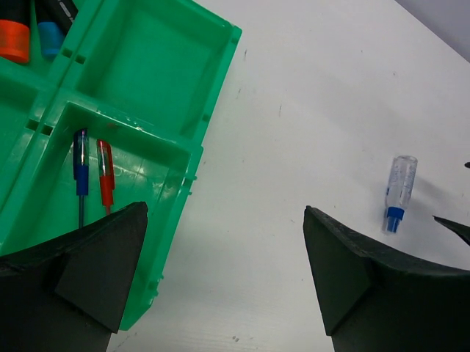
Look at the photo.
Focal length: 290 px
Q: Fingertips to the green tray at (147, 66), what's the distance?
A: 9.6 in
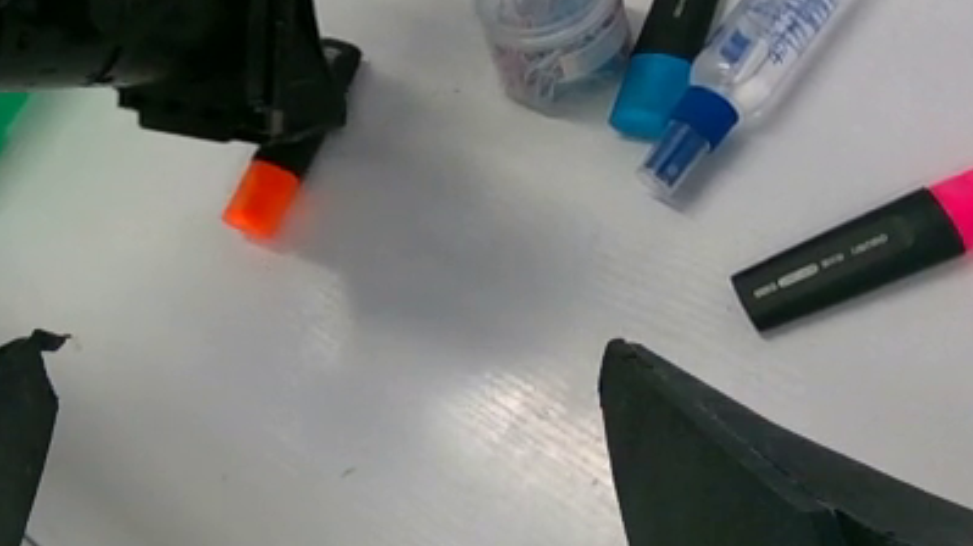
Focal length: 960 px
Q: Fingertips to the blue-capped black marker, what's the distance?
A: 11.8 in
